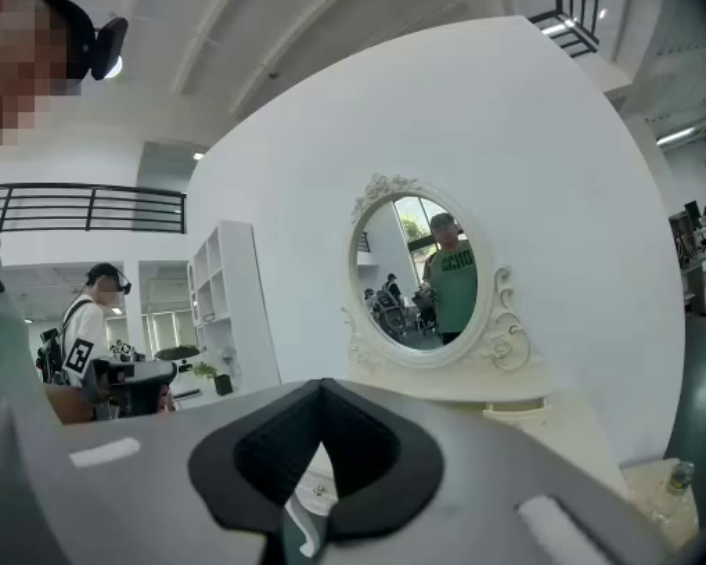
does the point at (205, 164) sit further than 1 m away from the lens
yes
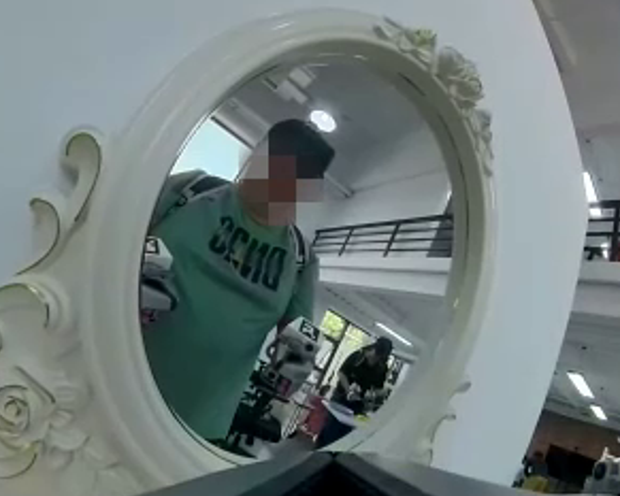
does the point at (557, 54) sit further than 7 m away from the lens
no
